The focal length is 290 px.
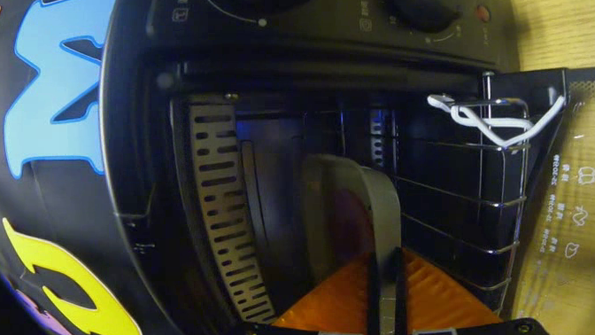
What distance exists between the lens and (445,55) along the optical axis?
9.5cm

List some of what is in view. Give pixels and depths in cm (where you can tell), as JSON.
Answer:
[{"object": "dish", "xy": [351, 213]}, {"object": "oven", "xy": [307, 79], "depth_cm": 8.9}]

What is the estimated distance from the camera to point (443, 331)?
0.060 meters

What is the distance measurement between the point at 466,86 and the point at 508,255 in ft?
0.307

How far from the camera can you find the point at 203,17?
0.068 meters

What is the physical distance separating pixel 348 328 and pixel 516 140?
0.319 feet

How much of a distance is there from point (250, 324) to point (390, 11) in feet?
0.427

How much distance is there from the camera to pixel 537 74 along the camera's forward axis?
79mm

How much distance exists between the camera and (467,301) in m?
0.080

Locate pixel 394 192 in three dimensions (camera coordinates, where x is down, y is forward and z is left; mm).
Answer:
(15, 139, -49)

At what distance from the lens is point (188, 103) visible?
8.8cm

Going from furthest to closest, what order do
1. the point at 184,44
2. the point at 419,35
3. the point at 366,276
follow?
the point at 366,276 → the point at 419,35 → the point at 184,44

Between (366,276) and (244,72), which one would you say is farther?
(366,276)

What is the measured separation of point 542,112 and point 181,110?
0.447 ft

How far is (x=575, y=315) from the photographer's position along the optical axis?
0.092m

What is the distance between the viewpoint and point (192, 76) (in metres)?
0.077

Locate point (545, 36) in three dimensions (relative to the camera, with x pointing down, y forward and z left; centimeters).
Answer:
(-8.2, 9.5, -13.3)

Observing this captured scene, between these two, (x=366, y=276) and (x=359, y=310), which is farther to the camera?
(x=366, y=276)
